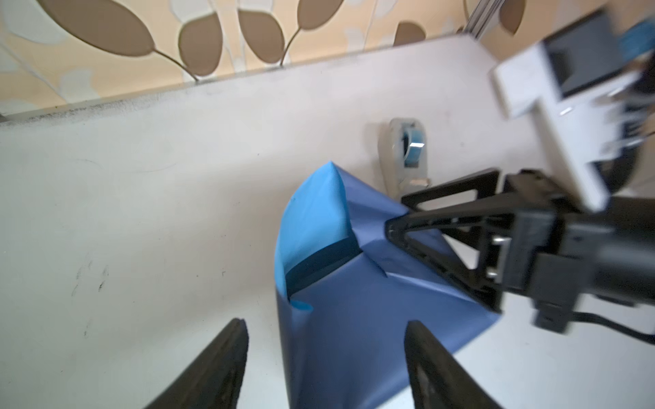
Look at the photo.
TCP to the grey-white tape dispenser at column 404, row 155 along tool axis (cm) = 26
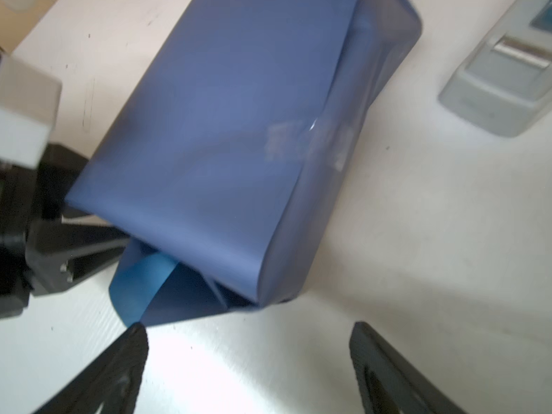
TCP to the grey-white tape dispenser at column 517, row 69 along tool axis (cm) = 8
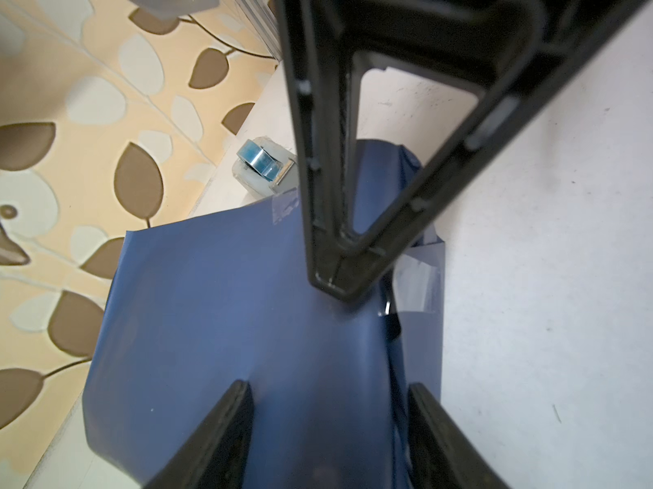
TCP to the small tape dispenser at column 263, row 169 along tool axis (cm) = 22
